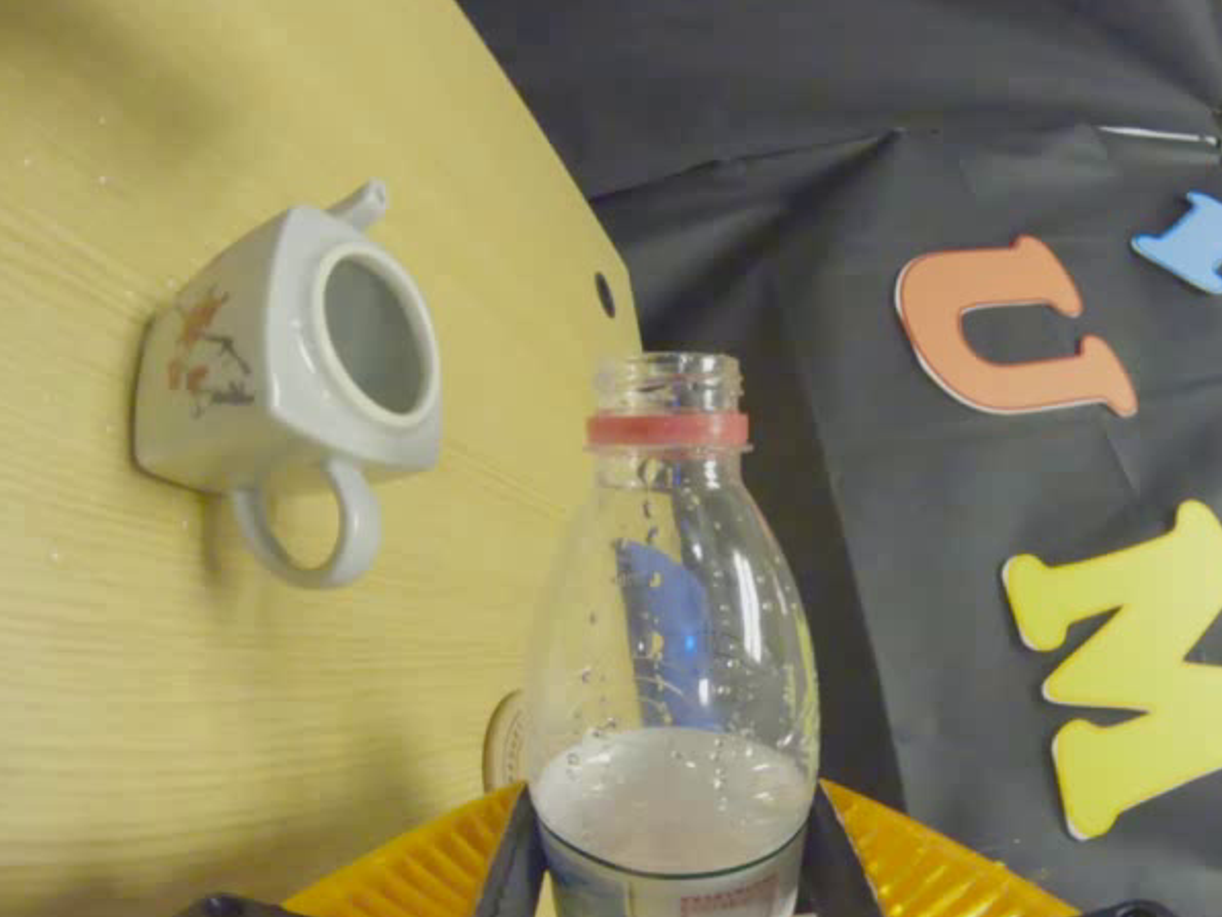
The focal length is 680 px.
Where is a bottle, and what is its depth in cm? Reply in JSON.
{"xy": [667, 768], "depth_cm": 10.6}
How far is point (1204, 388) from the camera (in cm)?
64.2
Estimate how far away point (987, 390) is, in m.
0.697
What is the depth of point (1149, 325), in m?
0.656
